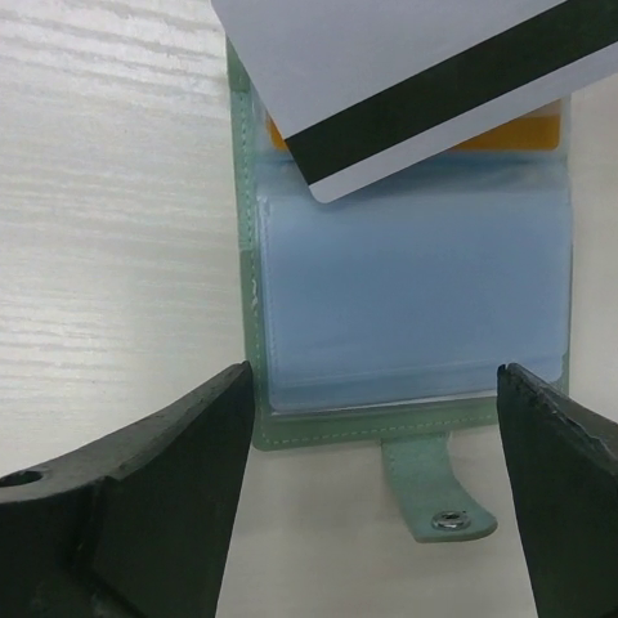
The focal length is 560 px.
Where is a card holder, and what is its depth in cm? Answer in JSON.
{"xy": [407, 280], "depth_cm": 16.3}
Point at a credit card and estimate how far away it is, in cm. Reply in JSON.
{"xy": [392, 77], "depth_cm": 12.5}
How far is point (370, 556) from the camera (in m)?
0.18
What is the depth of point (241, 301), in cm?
15.8
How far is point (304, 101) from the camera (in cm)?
12.8
